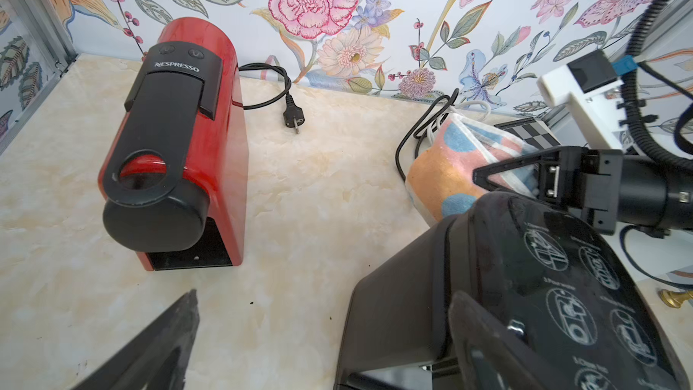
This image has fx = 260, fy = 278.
Input: Report the distance the red coffee machine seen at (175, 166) lies ahead of the fingertips along the gripper's heading. Answer in a sentence.
Output: Looking down the gripper's axis, the fingertips are behind the red coffee machine by 8.0 cm.
Input: What's the spacing between the jaw tips and the cloth seen at (471, 145)? Answer in a sentence.
Output: Measured at the fingertips, my distance to the cloth seen at (471, 145) is 25.5 cm.
Input: Where is the red coffee machine left-right relative to the gripper fingers, and how far? Answer in a sentence.
Output: The side offset from the fingertips to the red coffee machine works out to 9.4 cm left.
